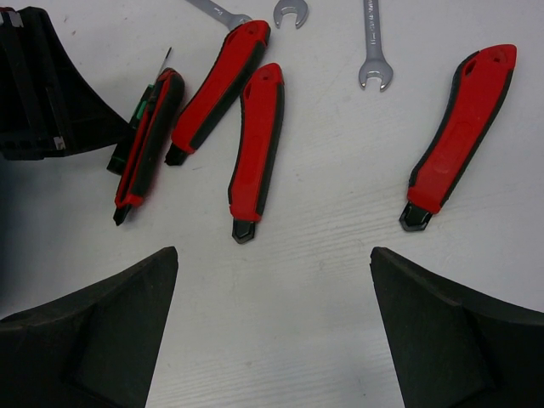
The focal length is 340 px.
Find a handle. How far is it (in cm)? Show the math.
Pixel: (244, 46)
Edges: (175, 164), (259, 21)
Apparent span = √((259 - 175)² + (164 - 21)²) = 166 px
True span ≈ 15.5 cm
Depth = focal length × true span / apparent span = 340 × 15.5 / 166 = 31.7 cm
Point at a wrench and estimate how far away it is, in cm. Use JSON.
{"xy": [375, 67], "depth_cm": 29.0}
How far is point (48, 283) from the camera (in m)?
0.32
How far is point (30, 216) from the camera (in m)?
0.34
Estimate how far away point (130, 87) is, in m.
0.35
